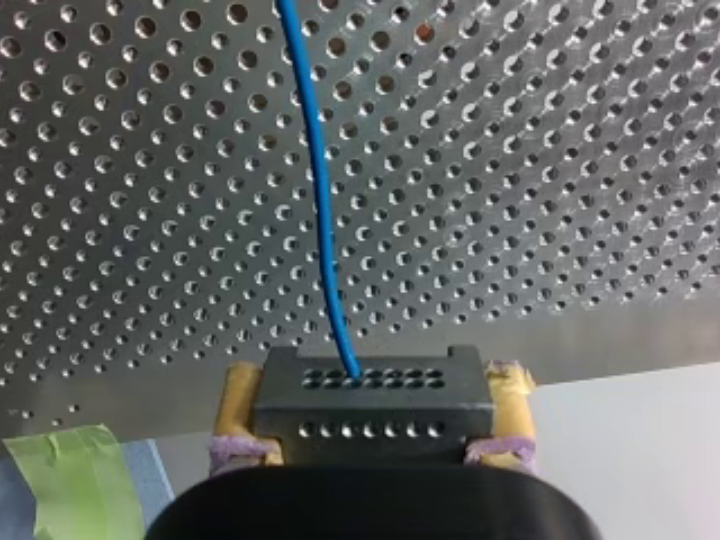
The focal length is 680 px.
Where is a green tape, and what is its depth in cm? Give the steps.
Location: (70, 462)
Endpoints: (34, 495), (132, 479)
Size in the image = sqrt((132 - 34)^2 + (495 - 479)^2) = 99 px
Physical size ≈ 7.0 cm
Distance from the camera = focal length * physical size / size in the image = 680 * 7.0 / 99 = 48.1 cm
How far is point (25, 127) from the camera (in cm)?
31.8
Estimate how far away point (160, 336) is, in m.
0.400
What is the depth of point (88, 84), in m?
0.308
